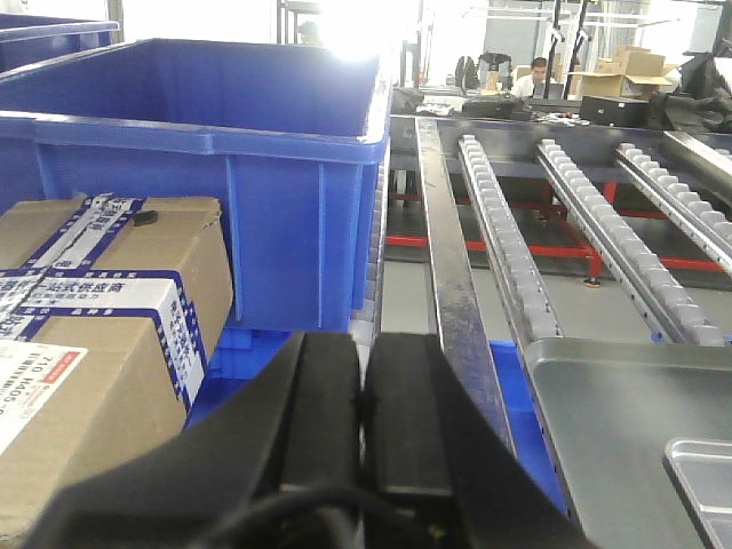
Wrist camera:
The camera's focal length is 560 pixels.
The Euclidean distance from the big blue ribbed plastic crate at (229, 149) to the spot at (367, 495) measures 0.35 metres.
Weighing the spot at (66, 429) against the big blue ribbed plastic crate at (229, 149) for camera distance, the nearer is the spot at (66, 429).
Comparing the spot at (180, 116) with the spot at (323, 492), the object at greater depth is the spot at (180, 116).
From the viewpoint of this photo, the spot at (367, 495) is 0.07 metres away.
Looking through the camera, the spot at (678, 429) is about 0.40 metres away.
Between the spot at (323, 492) and the spot at (678, 419), the distance is 0.42 metres.
